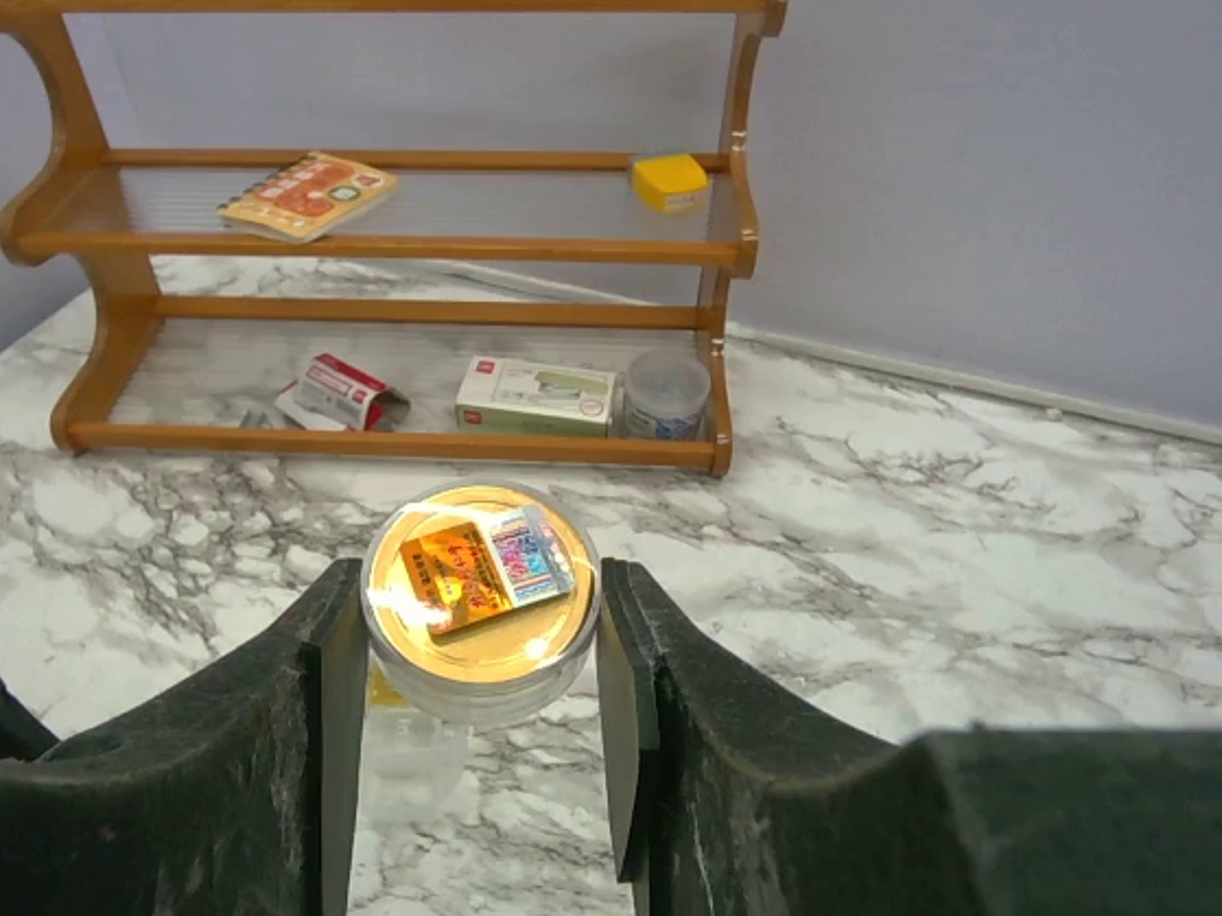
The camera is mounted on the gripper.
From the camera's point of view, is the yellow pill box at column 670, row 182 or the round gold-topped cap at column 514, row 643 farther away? The more distant is the yellow pill box.
